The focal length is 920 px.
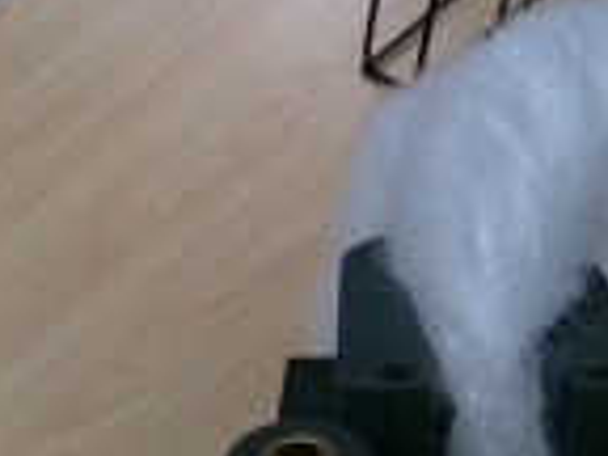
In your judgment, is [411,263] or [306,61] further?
[306,61]

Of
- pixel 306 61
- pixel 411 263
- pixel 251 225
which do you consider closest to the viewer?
pixel 411 263

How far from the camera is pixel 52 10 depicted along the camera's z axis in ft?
1.557

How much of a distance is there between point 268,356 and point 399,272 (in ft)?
0.727

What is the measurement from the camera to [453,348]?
0.089 m

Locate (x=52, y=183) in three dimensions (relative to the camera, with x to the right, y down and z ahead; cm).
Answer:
(-10.6, -1.9, 39.8)

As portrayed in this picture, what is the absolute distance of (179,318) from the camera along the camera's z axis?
0.340 m

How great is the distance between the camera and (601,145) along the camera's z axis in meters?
0.119

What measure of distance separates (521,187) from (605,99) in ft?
0.097

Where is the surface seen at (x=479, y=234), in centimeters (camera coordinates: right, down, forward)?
(1.9, 0.1, 9.8)

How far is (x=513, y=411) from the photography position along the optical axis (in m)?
0.084

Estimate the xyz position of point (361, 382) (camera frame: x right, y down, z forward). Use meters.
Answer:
(0.005, 0.014, 0.080)

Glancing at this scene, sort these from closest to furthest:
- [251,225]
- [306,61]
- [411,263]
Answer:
[411,263]
[251,225]
[306,61]

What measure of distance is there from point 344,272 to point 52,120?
1.120 feet

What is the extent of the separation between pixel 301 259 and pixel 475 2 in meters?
0.148

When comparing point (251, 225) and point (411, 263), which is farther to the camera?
point (251, 225)

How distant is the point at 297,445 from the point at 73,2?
43.8 cm

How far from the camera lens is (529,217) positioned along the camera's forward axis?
100mm

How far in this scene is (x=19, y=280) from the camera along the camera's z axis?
14.55 inches

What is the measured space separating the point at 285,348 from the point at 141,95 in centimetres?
15.5

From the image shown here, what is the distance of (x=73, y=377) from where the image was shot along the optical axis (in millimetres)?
335

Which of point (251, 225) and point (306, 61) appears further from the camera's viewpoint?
point (306, 61)

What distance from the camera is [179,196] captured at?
37.7 centimetres
